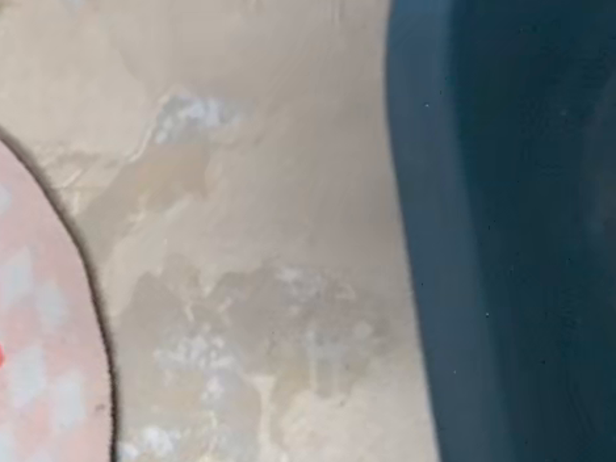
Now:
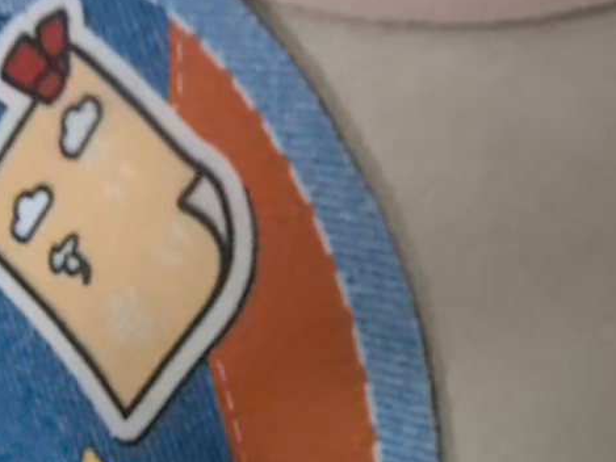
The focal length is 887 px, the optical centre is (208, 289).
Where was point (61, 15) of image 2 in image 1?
out of view
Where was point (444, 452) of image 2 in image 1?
out of view
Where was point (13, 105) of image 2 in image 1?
out of view
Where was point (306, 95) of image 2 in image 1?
out of view
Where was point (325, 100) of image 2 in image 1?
out of view
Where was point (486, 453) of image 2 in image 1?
out of view
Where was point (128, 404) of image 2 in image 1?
out of view
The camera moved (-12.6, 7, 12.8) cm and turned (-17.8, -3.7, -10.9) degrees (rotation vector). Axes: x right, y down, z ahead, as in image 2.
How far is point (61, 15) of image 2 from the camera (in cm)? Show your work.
Same point in image 1: out of view, so can't triangulate
Estimated depth ≈ 13.8 cm
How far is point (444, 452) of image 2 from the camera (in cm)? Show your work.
Same point in image 1: out of view, so can't triangulate
Estimated depth ≈ 11.6 cm
